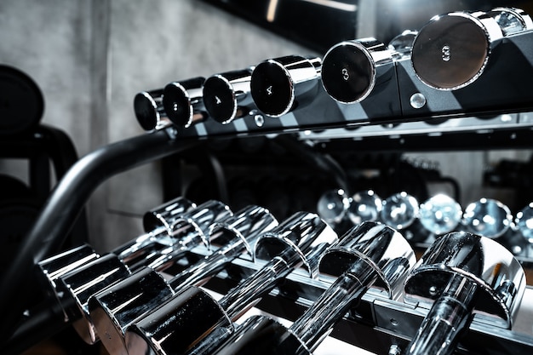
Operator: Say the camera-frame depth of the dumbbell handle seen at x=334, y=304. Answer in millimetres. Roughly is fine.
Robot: It's 391 mm away.
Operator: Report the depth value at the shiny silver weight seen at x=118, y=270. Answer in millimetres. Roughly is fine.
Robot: That's 499 mm.
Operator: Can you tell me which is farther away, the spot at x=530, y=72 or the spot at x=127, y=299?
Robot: The spot at x=127, y=299, by depth.
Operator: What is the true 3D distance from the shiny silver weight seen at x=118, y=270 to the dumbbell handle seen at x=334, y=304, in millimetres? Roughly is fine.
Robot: They're about 250 mm apart.
